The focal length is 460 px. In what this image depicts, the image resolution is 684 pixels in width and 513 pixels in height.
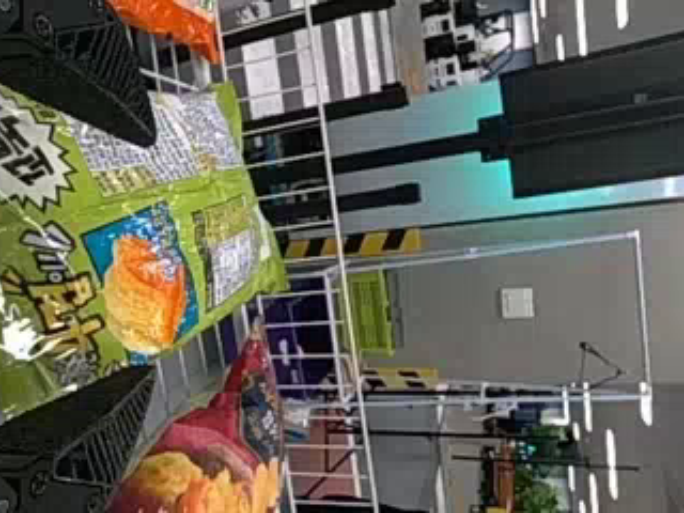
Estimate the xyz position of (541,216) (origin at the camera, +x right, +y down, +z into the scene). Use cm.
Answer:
(80.9, -16.0, 188.2)

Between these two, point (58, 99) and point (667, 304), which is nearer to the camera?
point (58, 99)

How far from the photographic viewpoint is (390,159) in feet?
4.123

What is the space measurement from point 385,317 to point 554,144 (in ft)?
2.913

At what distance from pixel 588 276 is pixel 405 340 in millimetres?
806

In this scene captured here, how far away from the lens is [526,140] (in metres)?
1.134

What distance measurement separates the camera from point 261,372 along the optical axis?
323mm

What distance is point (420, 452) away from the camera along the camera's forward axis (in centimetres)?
472.3

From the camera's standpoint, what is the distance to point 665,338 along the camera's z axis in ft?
5.833

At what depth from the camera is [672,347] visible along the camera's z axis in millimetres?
1774

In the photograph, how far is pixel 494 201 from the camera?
1.925 meters

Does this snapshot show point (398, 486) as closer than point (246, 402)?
No

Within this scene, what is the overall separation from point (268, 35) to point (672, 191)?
5.112 feet

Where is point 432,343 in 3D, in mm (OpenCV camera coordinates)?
(406, 388, 2083)

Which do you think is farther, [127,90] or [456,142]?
[456,142]

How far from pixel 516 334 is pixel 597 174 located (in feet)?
3.087

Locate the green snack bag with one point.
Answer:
(165, 236)

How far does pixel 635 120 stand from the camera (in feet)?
3.635
